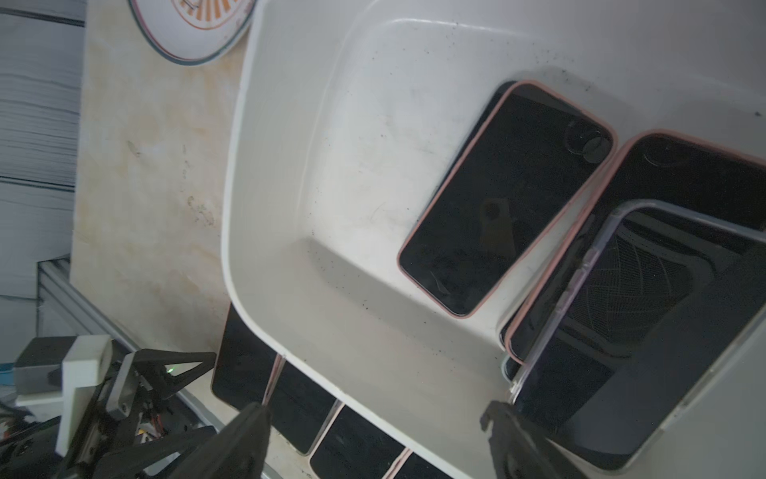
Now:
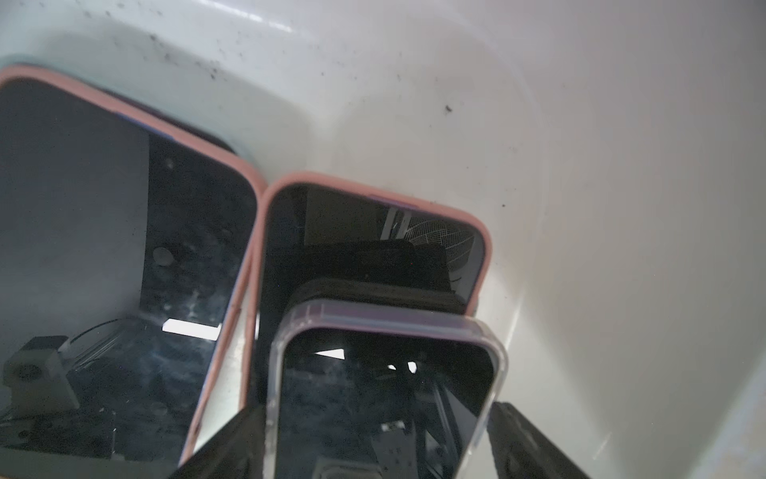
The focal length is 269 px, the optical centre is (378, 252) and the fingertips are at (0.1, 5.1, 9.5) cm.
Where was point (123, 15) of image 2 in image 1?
[553, 62]
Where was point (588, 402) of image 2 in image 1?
out of view
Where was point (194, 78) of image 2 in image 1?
[578, 90]
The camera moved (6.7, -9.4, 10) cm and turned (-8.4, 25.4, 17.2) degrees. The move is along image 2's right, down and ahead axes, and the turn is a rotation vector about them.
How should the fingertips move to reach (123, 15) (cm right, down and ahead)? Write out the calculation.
In image 1: (553, 62)
Lens distortion: small
With the camera's turn undone = (553, 62) rotated by (8.4, -25.4, -17.2) degrees = (362, -1)
Shift in x = 362 − 123 = 239 px
Pixels from centre = 362 − 378 = -16 px
Depth = (focal length × move right − pixels from centre × move ahead) / shift = (269 × 6.7 − (-16) × 10) / 239 = (1802.3 − (-160)) / 239 = 1962.3 / 239 = 8.2 cm
Right of the camera ≈ -7.8 cm
Down from the camera ≈ -6.7 cm
Offset = (right, down, depth) − fingertips = (-7.8, -6.7, 8.2) − (0.1, 5.1, 9.5) = (-7.9, -11.8, -1.3) cm
Between the fingers? no
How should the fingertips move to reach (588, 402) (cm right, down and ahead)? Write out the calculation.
In image 1: out of view, so can't triangulate
Depth ≈ 18.2 cm
Right of the camera ≈ 14.3 cm
Down from the camera ≈ 9.5 cm
Offset = (right, down, depth) − fingertips = (14.3, 9.5, 18.2) − (0.1, 5.1, 9.5) = (14.2, 4.4, 8.7) cm
Between the fingers? no
